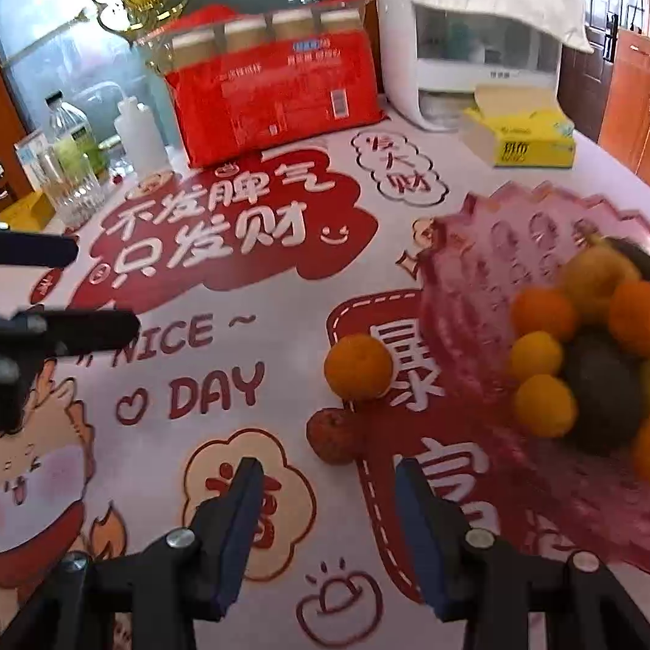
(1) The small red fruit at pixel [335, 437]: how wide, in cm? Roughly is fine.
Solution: 3
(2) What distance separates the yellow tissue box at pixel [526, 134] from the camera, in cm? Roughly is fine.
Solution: 33
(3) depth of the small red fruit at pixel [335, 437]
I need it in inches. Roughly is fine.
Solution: 7
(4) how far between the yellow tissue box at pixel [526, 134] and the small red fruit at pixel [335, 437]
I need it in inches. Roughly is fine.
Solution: 16
